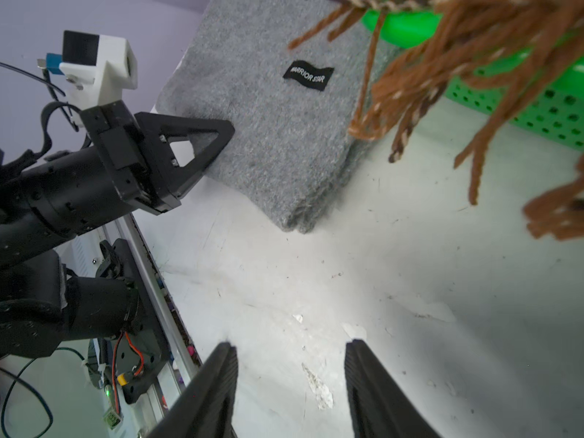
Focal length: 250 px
Give me the depth of the spot at pixel <166, 330>. Use meters. Format: JSON
=> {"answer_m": 0.271}
What depth would a depth sensor at the camera report for the spot at pixel <412, 208>? Use meters. Format: JSON
=> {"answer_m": 0.175}
what depth is the spot at pixel <279, 343> at
Use meters. Format: JSON
=> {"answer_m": 0.200}
